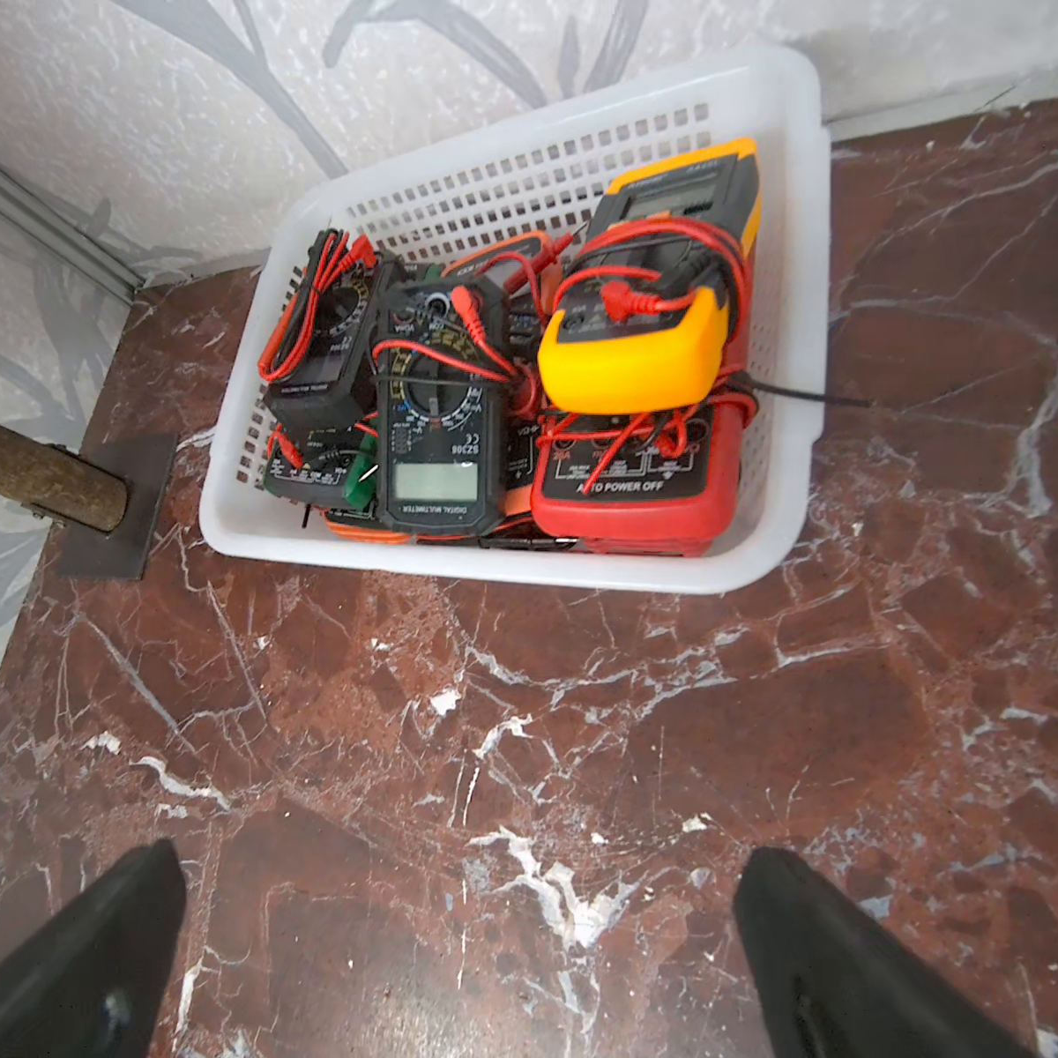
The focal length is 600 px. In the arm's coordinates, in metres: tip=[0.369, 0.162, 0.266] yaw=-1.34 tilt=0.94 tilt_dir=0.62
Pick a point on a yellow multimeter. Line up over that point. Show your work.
Yellow multimeter: pixel (635, 359)
Where the gripper would land: (688, 814)
Offset right in the picture ≈ 0.024 m (as if seen from straight overhead; perspective puts the point's pixel left of the landing spot)
Offset up in the picture ≈ 0.143 m
Picture right, in the arm's axes = (cos(yaw), sin(yaw)) = (cos(-1.34), sin(-1.34)) = (0.229, -0.973)
Picture up, in the arm's axes = (-sin(yaw), cos(yaw)) = (0.973, 0.229)
Move = offset right * picture right + offset up * picture up = 0.024 * (0.229, -0.973) + 0.143 * (0.973, 0.229) = (0.145, 0.009) m
Goal = tip + move = (0.369, 0.162) + (0.145, 0.009) = (0.514, 0.171) m
Length of the move = sqrt(0.145^2 + 0.009^2) = 0.145 m
Lined up before the move (within 0.02 m)? 0.145 >= 0.02, so no
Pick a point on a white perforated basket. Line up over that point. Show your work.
White perforated basket: pixel (454, 562)
Where the gripper would land: (688, 814)
Offset right in the picture ≈ -0.081 m
Offset up in the picture ≈ 0.107 m
Picture right, in the arm's axes = (cos(yaw), sin(yaw)) = (cos(-1.34), sin(-1.34)) = (0.229, -0.973)
Picture up, in the arm's axes = (-sin(yaw), cos(yaw)) = (0.973, 0.229)
Move = offset right * picture right + offset up * picture up = -0.081 * (0.229, -0.973) + 0.107 * (0.973, 0.229) = (0.086, 0.103) m
Goal = tip + move = (0.369, 0.162) + (0.086, 0.103) = (0.455, 0.265) m
Length of the move = sqrt(0.086^2 + 0.103^2) = 0.134 m
Lined up before the move (within 0.02 m)? 0.134 >= 0.02, so no
